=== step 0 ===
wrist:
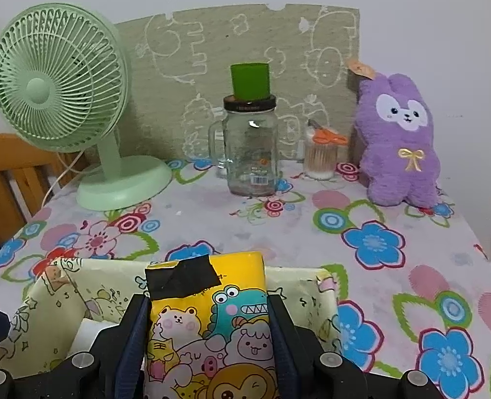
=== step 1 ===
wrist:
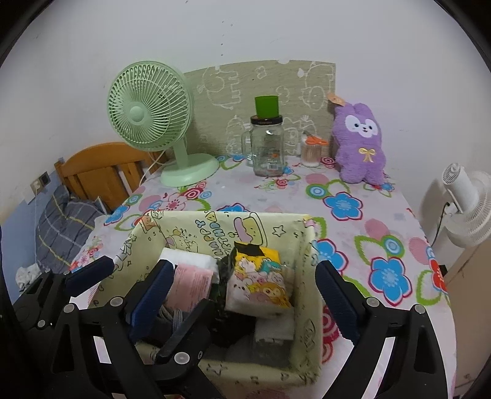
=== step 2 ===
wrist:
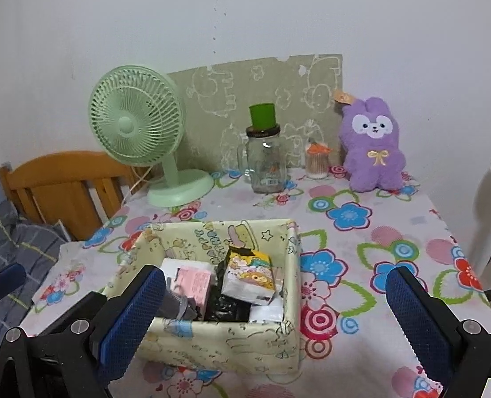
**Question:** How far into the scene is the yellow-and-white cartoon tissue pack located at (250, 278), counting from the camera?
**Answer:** 27.0 cm

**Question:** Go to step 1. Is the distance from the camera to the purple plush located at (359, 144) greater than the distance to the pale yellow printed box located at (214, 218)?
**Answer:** Yes

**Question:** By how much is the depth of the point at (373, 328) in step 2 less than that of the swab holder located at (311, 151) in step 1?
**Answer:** 17.4 cm

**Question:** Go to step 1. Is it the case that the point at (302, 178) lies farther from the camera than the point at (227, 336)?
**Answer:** Yes

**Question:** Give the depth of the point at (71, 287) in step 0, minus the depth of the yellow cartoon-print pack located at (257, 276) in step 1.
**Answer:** 3.1 cm

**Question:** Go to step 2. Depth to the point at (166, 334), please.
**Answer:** 21.5 cm

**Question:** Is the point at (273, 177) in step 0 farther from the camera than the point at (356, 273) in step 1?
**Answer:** Yes

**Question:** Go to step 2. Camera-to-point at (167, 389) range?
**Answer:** 23.8 cm

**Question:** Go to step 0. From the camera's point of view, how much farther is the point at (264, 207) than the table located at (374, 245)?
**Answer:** 8.1 cm

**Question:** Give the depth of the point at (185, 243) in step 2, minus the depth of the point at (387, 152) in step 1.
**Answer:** -9.5 cm

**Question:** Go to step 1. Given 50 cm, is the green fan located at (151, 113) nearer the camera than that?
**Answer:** Yes

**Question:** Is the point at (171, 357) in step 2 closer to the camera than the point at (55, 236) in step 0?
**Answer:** Yes

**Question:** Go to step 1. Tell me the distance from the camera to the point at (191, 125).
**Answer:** 54.3 cm

